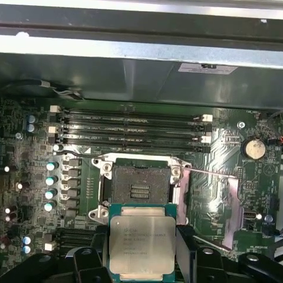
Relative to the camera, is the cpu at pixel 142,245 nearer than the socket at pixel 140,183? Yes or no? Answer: yes
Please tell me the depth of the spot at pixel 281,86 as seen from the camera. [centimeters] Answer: approx. 15.7 centimeters
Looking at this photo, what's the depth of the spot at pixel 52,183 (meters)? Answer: approx. 0.230 meters
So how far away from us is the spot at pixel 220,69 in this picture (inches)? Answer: approx. 5.3 inches
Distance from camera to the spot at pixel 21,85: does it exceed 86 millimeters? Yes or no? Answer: yes
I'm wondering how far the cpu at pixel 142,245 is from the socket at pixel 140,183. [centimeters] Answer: approx. 9.1 centimeters
